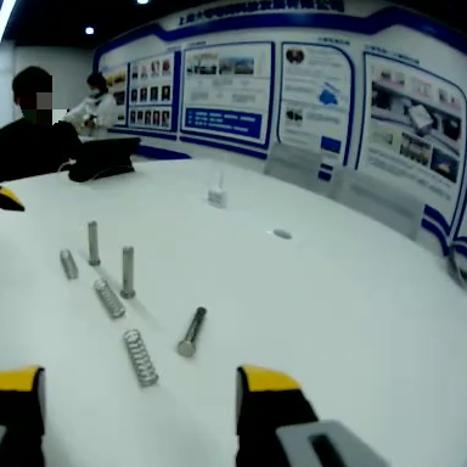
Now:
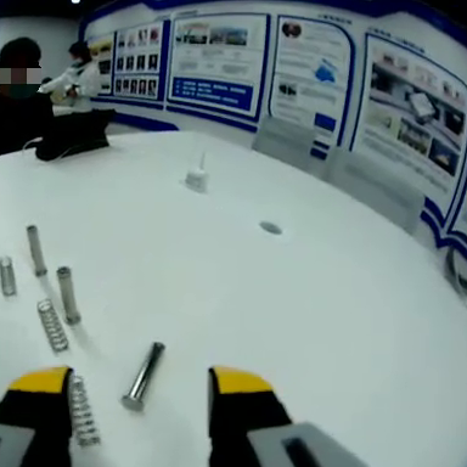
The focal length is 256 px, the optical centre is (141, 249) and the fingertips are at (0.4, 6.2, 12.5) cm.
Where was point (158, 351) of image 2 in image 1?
[202, 315]
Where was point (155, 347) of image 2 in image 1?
[199, 311]
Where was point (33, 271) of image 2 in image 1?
[87, 262]
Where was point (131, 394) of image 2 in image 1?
[187, 339]
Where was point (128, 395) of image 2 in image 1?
[184, 341]
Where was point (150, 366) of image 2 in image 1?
[198, 323]
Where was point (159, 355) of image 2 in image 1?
[203, 317]
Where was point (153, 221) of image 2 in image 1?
[184, 228]
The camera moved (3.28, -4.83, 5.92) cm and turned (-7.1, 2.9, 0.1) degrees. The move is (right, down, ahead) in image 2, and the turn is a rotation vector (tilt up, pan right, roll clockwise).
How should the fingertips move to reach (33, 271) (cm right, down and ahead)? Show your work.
Same point in image 1: (87, 262)
Lens distortion: small
Corrected for the turn = (87, 262) rotated by (7.1, -2.9, -0.1) degrees = (73, 230)
Shift in y = 230 - 271 = -41 px
Pixels from centre = 230 - 249 = -19 px
Depth = (focal length · move down - pixels from centre · move ahead) / shift = (256 · (-4.83) - (-19) · 5.92) / (-41) = (-1236.48 - (-112.48)) / (-41) = -1124 / (-41) = 27.4 cm
Right of the camera ≈ -12.4 cm
Down from the camera ≈ 2.5 cm
Offset = (right, down, depth) - fingertips = (-12.4, 2.5, 27.4) - (0.4, 6.2, 12.5) = (-12.8, -3.7, 14.9) cm
Between the fingers? no
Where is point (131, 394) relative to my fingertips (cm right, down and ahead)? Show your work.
Same point in image 1: (187, 339)
Lens distortion: too large to triangulate
Estimated depth ≈ 15.4 cm
Right of the camera ≈ -0.7 cm
Down from the camera ≈ 9.8 cm
Offset = (right, down, depth) - fingertips = (-0.7, 9.8, 15.4) - (0.4, 6.2, 12.5) = (-1.1, 3.6, 2.9) cm
Between the fingers? no
